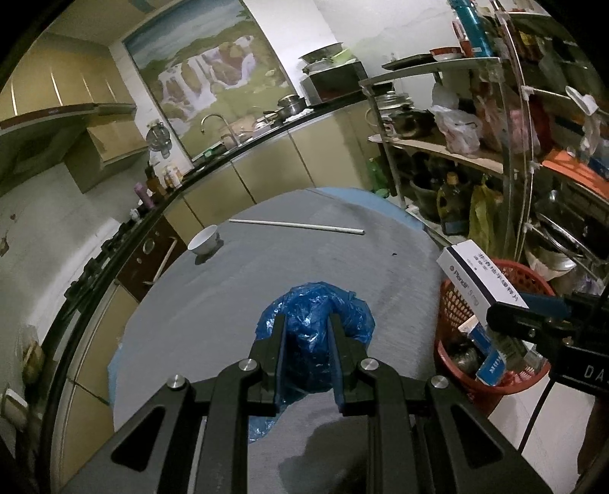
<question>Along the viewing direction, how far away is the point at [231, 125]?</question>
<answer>1674 millimeters</answer>
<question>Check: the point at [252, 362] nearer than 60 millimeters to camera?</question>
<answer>no</answer>
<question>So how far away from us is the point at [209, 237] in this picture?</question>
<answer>644 millimeters</answer>
